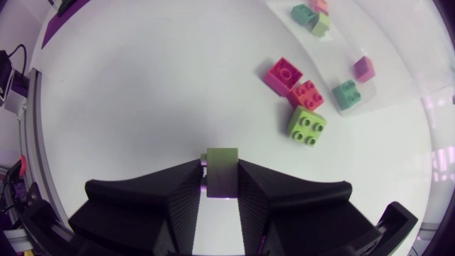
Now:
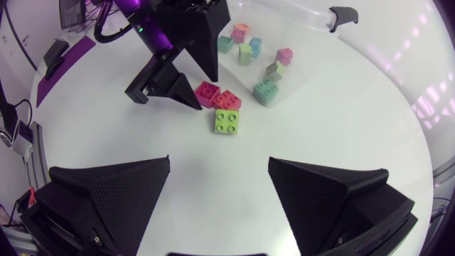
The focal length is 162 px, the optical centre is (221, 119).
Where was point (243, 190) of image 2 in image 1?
hidden
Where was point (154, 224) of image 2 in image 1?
hidden
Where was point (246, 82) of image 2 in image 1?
[324, 74]
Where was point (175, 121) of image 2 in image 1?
[232, 104]
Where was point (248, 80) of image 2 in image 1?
[327, 72]
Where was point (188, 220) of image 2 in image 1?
[225, 237]
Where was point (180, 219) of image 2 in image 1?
[216, 235]
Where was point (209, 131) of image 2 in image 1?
[277, 130]
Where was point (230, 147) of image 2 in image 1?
[297, 159]
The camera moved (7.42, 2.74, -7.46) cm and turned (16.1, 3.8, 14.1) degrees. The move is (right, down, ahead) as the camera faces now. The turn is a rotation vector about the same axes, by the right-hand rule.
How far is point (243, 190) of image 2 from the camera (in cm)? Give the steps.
Match in image 1: hidden, so can't triangulate
Depth ≈ 19.5 cm
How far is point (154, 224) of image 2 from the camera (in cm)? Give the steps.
Match in image 1: hidden, so can't triangulate
Depth ≈ 17.0 cm
